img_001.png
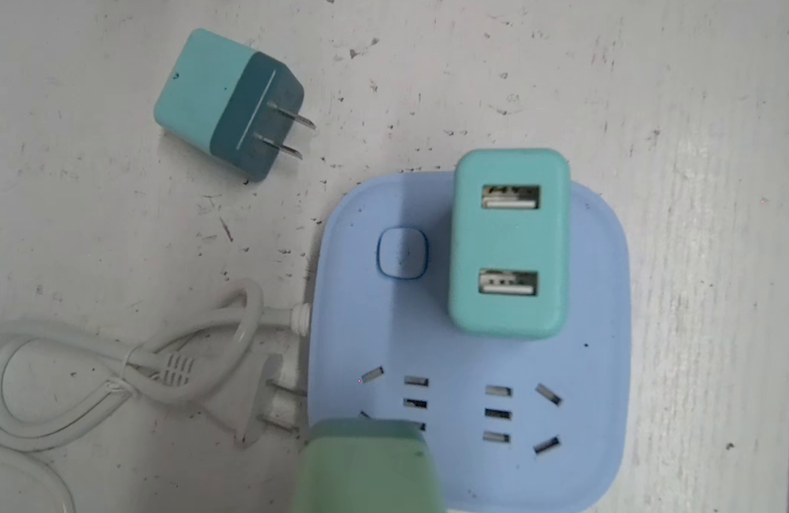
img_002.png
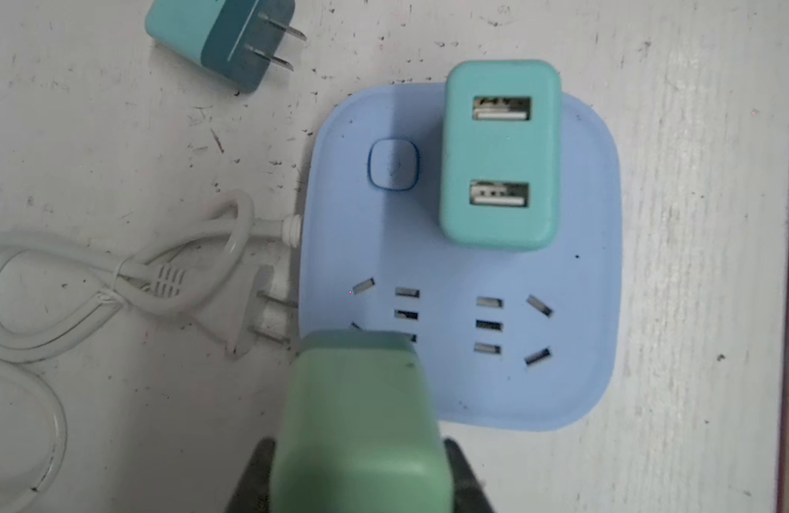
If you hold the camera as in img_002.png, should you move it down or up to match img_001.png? Up
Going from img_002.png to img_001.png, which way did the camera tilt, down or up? Up
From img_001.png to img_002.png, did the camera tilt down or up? Down
